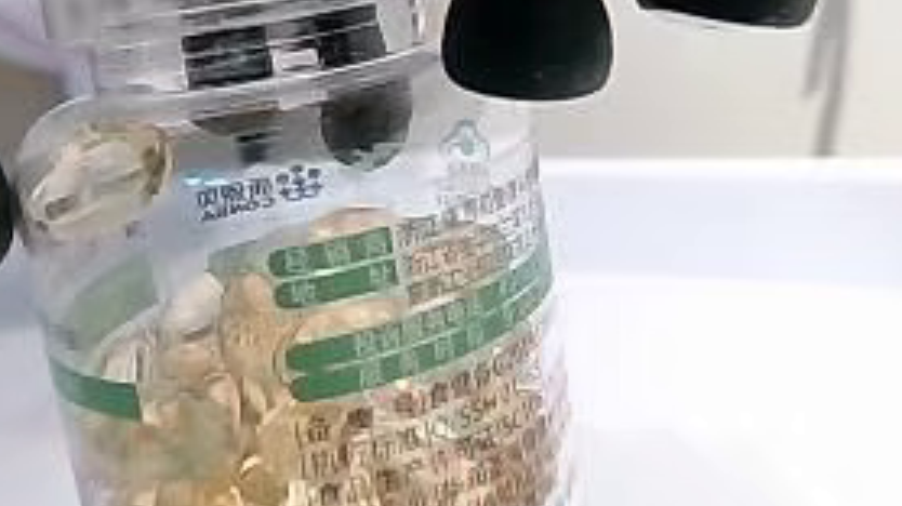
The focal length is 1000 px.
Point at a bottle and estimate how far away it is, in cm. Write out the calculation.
Pixel: (319, 400)
Edges: (63, 414), (551, 322)
Size in pixels = √((551 − 63)² + (414 − 322)²) = 497 px
True size ≈ 4.5 cm
Distance from the camera = focal length × true size / size in pixels = 1000 × 4.5 / 497 = 9.1 cm
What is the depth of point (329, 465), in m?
0.087
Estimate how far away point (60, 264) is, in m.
0.087
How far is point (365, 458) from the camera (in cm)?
8.8
